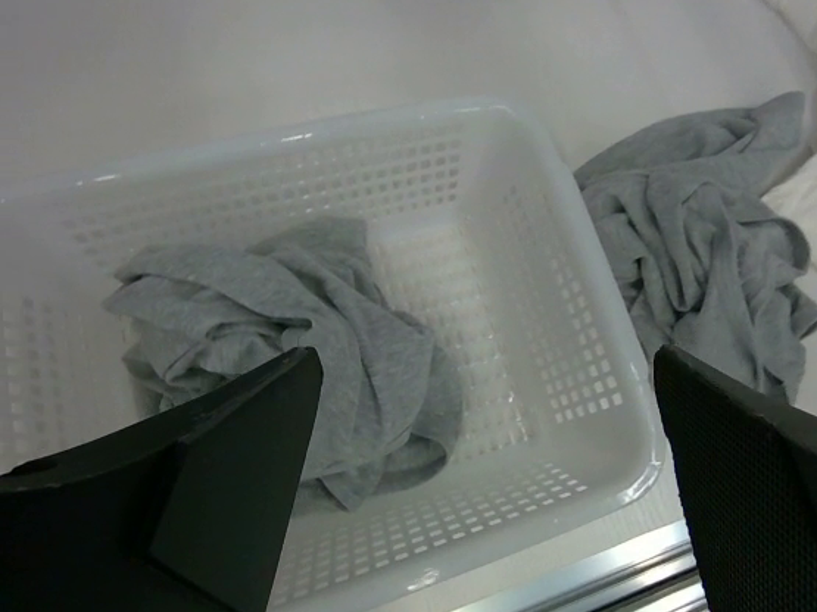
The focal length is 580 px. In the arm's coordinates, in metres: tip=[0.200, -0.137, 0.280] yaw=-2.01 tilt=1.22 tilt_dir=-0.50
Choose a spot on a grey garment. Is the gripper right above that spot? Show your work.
Grey garment: pixel (704, 259)
Going straight down, the gripper lands at: (426, 438)
Gap right in the picture ≈ 0.183 m
Gap up in the picture ≈ 0.117 m
Picture right, in the arm's axes = (cos(yaw), sin(yaw)) = (cos(-2.01), sin(-2.01)) = (-0.425, -0.905)
Picture up, in the arm's axes = (-sin(yaw), cos(yaw)) = (0.905, -0.425)
Move = gap right × picture right + gap up × picture up = 0.183 × (-0.425, -0.905) + 0.117 × (0.905, -0.425) = (0.028, -0.215) m
Target = tip + move = (0.200, -0.137) + (0.028, -0.215) = (0.228, -0.352) m
Distance to move = √(0.028² + (-0.215)²) = 0.217 m
Lined up (within 0.02 m)? 0.217 ≥ 0.02, so no
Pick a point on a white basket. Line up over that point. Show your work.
White basket: pixel (486, 249)
Going straight down, the gripper lands at: (426, 438)
Gap right in the picture ≈ 0.043 m
Gap up in the picture ≈ 0.142 m
Picture right, in the arm's axes = (cos(yaw), sin(yaw)) = (cos(-2.01), sin(-2.01)) = (-0.425, -0.905)
Picture up, in the arm's axes = (-sin(yaw), cos(yaw)) = (0.905, -0.425)
Move = gap right × picture right + gap up × picture up = 0.043 × (-0.425, -0.905) + 0.142 × (0.905, -0.425) = (0.110, -0.099) m
Target = tip + move = (0.200, -0.137) + (0.110, -0.099) = (0.310, -0.236) m
Distance to move = √(0.110² + (-0.099)²) = 0.148 m
Already lined up (within 0.02 m)? 0.148 ≥ 0.02, so no
